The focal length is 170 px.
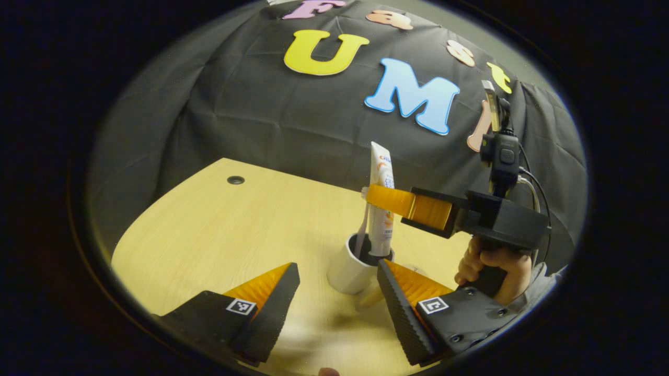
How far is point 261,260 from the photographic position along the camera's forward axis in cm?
26.3

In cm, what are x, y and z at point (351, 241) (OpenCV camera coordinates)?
(2.5, 8.6, 25.2)

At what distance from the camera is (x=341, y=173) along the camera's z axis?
71.9 cm

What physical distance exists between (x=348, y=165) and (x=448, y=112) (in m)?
0.569

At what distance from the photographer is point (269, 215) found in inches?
15.23

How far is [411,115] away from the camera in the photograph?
0.584m

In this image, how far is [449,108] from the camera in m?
0.543

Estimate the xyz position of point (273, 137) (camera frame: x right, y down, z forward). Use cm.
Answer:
(-25.2, -25.8, 61.6)

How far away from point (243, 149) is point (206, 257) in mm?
572

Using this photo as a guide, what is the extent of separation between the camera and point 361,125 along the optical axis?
61.0 centimetres

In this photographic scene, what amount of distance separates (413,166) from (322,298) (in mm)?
708

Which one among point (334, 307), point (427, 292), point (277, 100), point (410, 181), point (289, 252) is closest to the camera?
point (427, 292)

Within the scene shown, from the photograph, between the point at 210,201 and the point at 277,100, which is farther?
the point at 277,100

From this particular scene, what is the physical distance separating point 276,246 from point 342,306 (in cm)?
18.5

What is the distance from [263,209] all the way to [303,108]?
0.455 meters

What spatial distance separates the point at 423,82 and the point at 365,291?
2.750 feet

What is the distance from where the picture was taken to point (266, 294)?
82 millimetres

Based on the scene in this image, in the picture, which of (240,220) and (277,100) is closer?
(240,220)

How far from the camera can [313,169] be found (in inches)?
27.66

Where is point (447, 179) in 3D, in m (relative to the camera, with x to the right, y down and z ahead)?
(0.562, -0.076, 0.703)

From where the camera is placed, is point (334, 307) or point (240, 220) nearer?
point (334, 307)

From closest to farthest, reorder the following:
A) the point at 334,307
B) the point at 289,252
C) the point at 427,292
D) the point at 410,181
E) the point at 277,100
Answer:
the point at 427,292, the point at 334,307, the point at 289,252, the point at 277,100, the point at 410,181

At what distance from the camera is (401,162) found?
0.699 m
